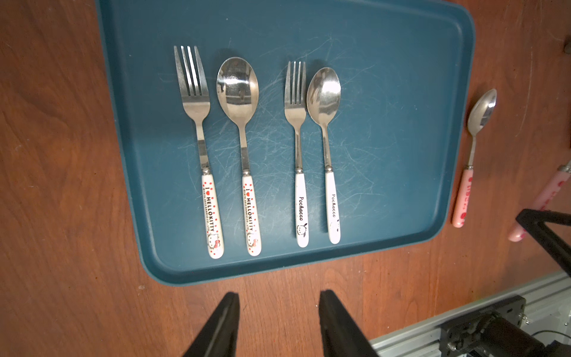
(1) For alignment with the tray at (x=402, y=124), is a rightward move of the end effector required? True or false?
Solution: True
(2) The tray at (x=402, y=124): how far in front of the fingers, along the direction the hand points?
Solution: 18.3 cm
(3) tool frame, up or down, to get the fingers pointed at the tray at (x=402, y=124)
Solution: Up
